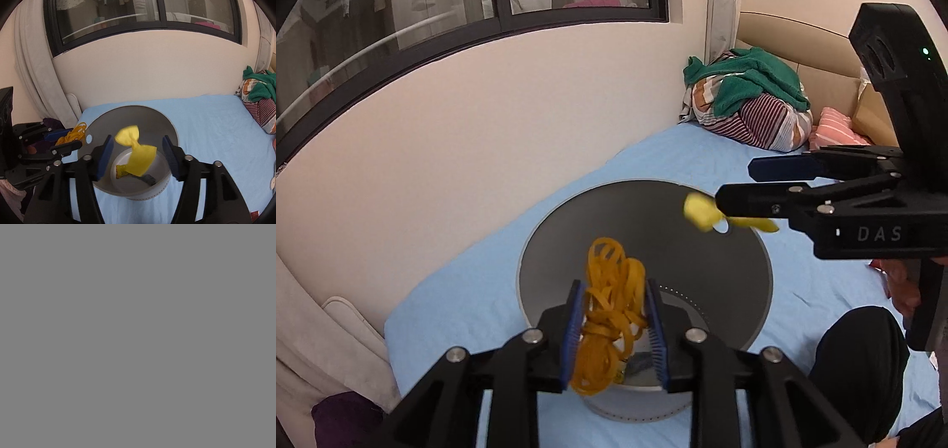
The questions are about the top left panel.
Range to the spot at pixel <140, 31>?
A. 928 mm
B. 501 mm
B.
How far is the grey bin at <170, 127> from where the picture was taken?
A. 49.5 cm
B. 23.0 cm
B.
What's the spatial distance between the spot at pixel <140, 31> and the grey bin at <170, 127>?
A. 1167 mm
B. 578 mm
B.
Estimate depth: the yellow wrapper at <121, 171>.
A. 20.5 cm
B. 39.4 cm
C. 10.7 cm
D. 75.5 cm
B.
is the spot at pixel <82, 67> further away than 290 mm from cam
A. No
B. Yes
B.
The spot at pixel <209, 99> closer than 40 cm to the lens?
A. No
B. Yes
A.
